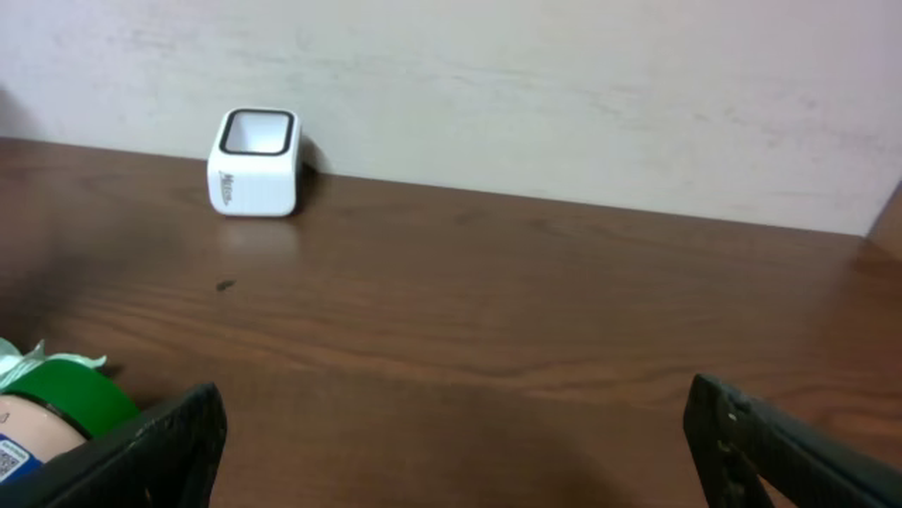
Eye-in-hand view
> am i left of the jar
No.
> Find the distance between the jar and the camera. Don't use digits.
Twenty-one centimetres.
